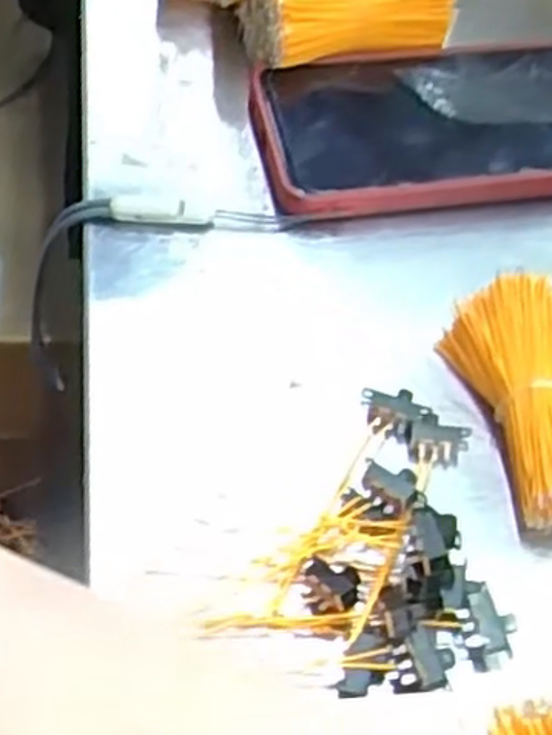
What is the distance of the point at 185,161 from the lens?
0.394m

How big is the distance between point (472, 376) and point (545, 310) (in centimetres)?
3.1

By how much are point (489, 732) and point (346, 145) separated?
223 millimetres

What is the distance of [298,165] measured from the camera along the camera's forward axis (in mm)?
387

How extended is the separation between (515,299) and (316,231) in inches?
3.35

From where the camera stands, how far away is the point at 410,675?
275 millimetres

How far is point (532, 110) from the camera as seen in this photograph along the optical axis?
0.548 m

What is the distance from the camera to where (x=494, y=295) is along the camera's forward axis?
338mm

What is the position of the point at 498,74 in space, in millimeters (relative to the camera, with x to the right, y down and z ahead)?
(111, -147, 520)

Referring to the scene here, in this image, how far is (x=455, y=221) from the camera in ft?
1.308

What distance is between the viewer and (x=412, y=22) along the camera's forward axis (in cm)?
42.2

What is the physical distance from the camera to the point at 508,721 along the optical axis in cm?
26.1

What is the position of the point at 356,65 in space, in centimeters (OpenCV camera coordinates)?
(3.3, -12.5, 42.9)

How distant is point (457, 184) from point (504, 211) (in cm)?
2.7

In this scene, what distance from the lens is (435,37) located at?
428mm

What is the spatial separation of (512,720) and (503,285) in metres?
0.140

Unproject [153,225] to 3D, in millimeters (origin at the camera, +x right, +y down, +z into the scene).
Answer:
(-45, -52, 377)

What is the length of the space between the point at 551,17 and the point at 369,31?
14.5cm
